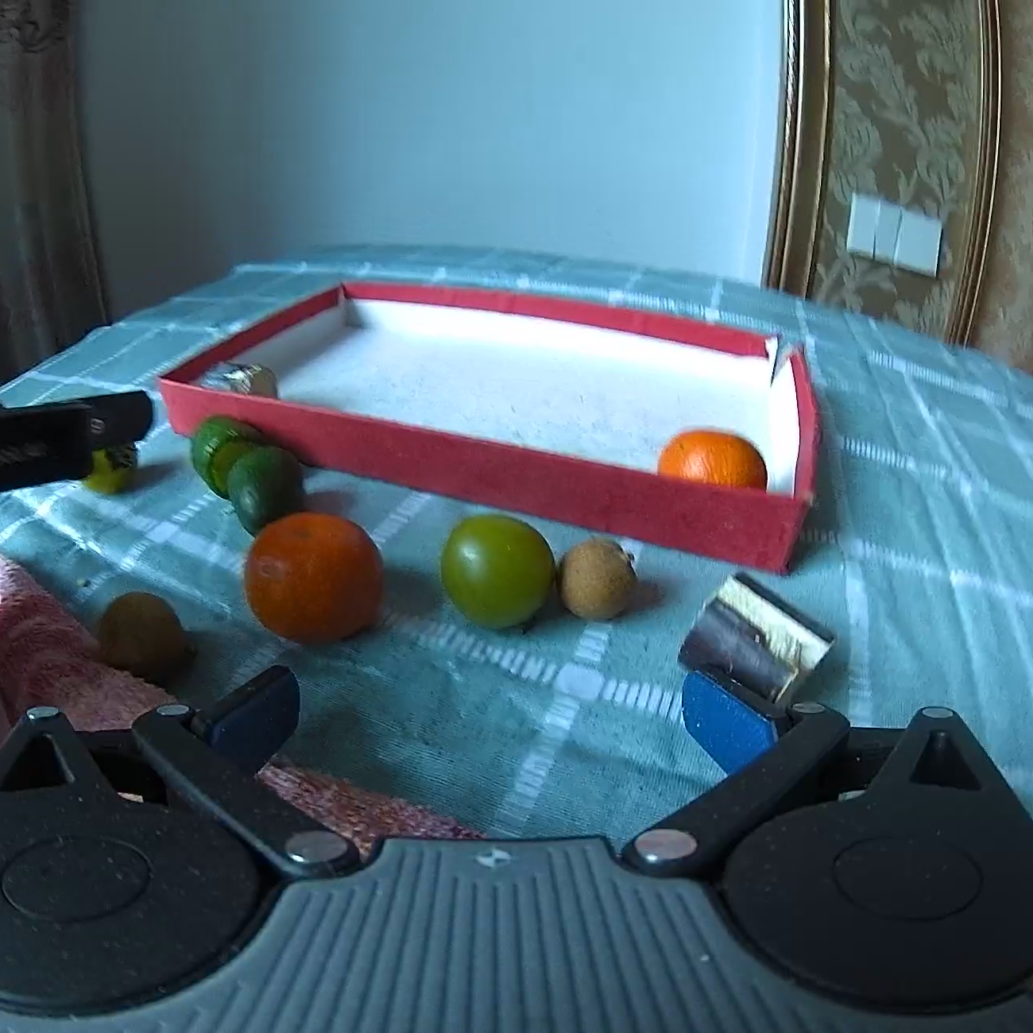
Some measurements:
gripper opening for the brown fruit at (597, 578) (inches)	1.0
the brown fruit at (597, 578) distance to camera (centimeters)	17.8
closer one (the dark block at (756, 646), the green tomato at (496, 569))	dark block
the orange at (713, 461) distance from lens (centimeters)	20.4
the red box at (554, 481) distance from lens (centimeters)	21.8
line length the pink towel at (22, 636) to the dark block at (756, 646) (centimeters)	22.7
